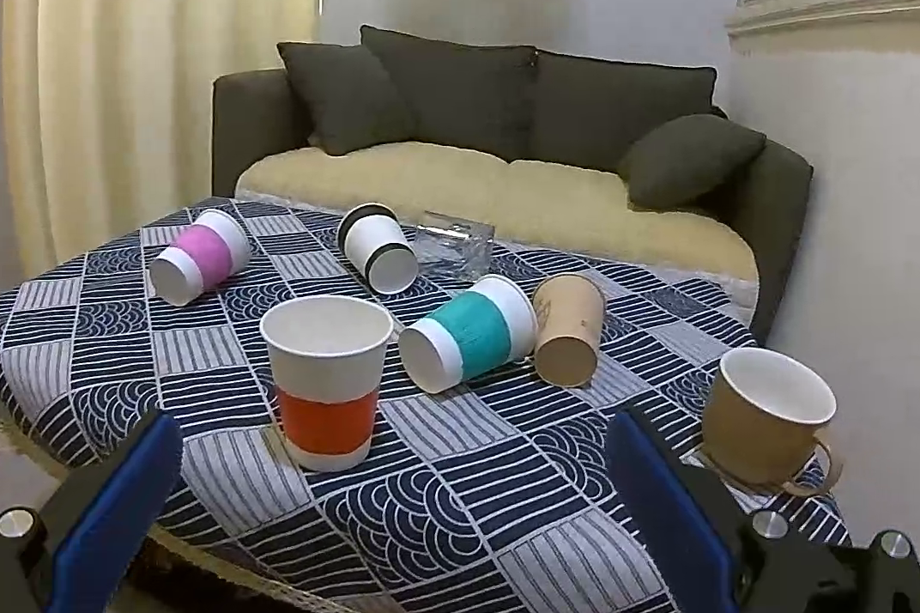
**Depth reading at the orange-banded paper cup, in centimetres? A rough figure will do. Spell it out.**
twenty-six centimetres

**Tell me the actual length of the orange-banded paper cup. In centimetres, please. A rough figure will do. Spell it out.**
eleven centimetres

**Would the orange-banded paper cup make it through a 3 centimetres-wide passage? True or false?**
false

